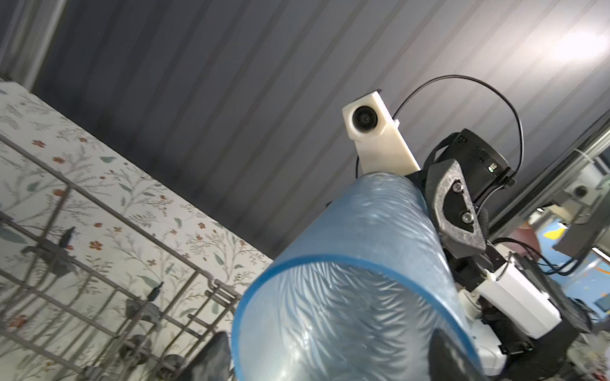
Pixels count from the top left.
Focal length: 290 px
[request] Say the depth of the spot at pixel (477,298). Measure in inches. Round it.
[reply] 15 in
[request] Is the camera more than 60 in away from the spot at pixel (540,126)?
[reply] No
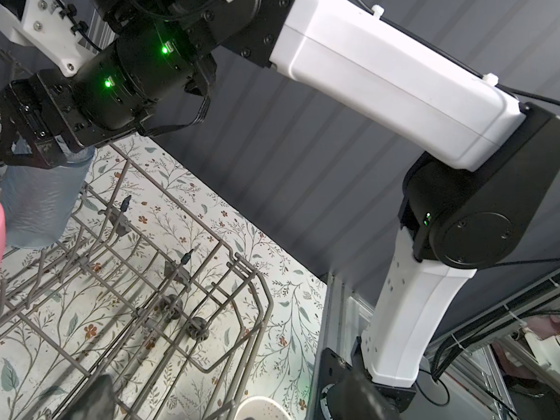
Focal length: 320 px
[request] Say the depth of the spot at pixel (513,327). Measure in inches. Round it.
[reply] 30 in
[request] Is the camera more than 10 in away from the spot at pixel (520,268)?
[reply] Yes
